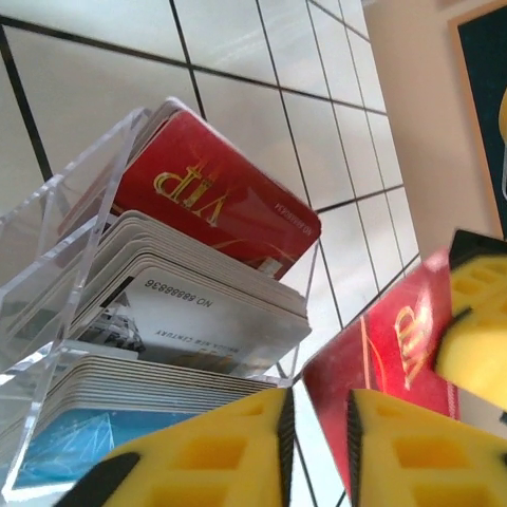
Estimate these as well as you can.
How far off are the gripper fingertips from the held red card @ [386, 359] in m? Round it.
Roughly 0.02 m

